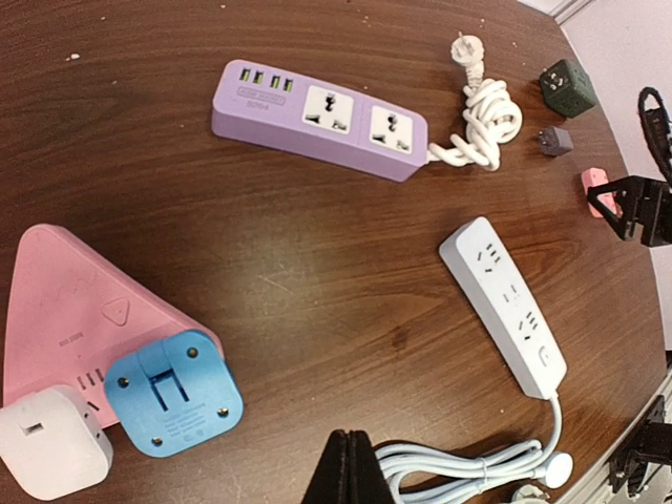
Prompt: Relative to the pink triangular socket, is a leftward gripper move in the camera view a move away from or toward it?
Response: Toward.

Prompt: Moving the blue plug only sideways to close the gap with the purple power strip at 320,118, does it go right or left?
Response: Right.

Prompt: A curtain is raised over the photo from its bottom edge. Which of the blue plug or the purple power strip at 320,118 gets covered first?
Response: The blue plug.

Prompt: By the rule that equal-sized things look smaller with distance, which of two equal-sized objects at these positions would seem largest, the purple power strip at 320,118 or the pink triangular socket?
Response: The pink triangular socket.

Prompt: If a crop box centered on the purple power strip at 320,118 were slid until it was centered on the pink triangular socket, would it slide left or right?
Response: Left.

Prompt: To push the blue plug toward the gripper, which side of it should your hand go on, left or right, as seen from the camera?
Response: Left.

